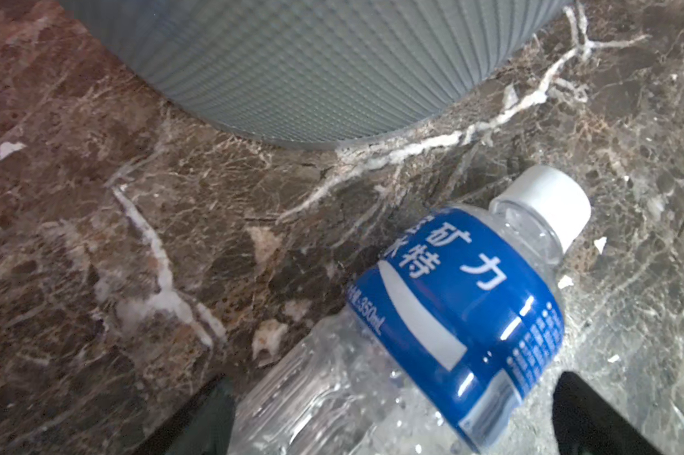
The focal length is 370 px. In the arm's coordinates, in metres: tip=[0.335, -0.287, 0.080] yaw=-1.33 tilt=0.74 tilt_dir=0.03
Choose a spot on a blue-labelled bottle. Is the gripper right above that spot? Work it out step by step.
Blue-labelled bottle: pixel (462, 372)
Going straight down, the gripper lands at: (358, 350)
Gap right in the picture ~ 0.021 m
Gap up in the picture ~ 0.003 m
Picture right, in the arm's axes = (cos(yaw), sin(yaw)) = (cos(-1.33), sin(-1.33)) = (0.238, -0.971)
Picture up, in the arm's axes = (-sin(yaw), cos(yaw)) = (0.971, 0.238)
Move = gap right * picture right + gap up * picture up = 0.021 * (0.238, -0.971) + 0.003 * (0.971, 0.238) = (0.008, -0.020) m
Goal = tip + move = (0.335, -0.287) + (0.008, -0.020) = (0.343, -0.307) m
Length of the move = sqrt(0.008**2 + (-0.020)**2) = 0.022 m
Lined up (within 0.02 m)? 0.022 >= 0.02, so no
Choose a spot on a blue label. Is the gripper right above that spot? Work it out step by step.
Blue label: pixel (454, 303)
Going straight down, the gripper lands at: (358, 350)
Gap right in the picture ~ 0.019 m
Gap up in the picture ~ 0.020 m
Picture right, in the arm's axes = (cos(yaw), sin(yaw)) = (cos(-1.33), sin(-1.33)) = (0.238, -0.971)
Picture up, in the arm's axes = (-sin(yaw), cos(yaw)) = (0.971, 0.238)
Move = gap right * picture right + gap up * picture up = 0.019 * (0.238, -0.971) + 0.020 * (0.971, 0.238) = (0.024, -0.014) m
Goal = tip + move = (0.335, -0.287) + (0.024, -0.014) = (0.359, -0.301) m
Length of the move = sqrt(0.024**2 + (-0.014)**2) = 0.028 m
Lined up (within 0.02 m)? 0.028 >= 0.02, so no
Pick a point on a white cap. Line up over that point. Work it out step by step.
White cap: pixel (543, 190)
Going straight down, the gripper lands at: (358, 350)
Gap right in the picture ~ 0.062 m
Gap up in the picture ~ 0.056 m
Picture right, in the arm's axes = (cos(yaw), sin(yaw)) = (cos(-1.33), sin(-1.33)) = (0.238, -0.971)
Picture up, in the arm's axes = (-sin(yaw), cos(yaw)) = (0.971, 0.238)
Move = gap right * picture right + gap up * picture up = 0.062 * (0.238, -0.971) + 0.056 * (0.971, 0.238) = (0.069, -0.047) m
Goal = tip + move = (0.335, -0.287) + (0.069, -0.047) = (0.404, -0.334) m
Length of the move = sqrt(0.069**2 + (-0.047)**2) = 0.083 m
Lined up to begin with (within 0.02 m)? 0.083 >= 0.02, so no
